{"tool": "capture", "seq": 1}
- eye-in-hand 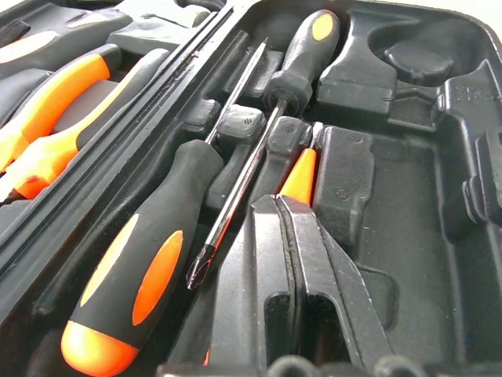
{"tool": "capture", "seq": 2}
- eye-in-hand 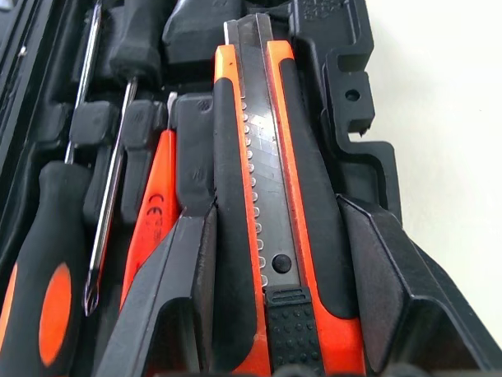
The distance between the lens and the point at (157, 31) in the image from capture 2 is 14.3 cm.
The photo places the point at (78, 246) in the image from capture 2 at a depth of 11.6 cm.
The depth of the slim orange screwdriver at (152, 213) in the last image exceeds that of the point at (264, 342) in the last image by 3.5 cm.
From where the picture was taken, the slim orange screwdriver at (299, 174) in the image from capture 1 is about 11.5 cm away.
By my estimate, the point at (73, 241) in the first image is 9.7 cm from the camera.
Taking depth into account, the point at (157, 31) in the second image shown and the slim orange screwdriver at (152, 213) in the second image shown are 8.5 cm apart.
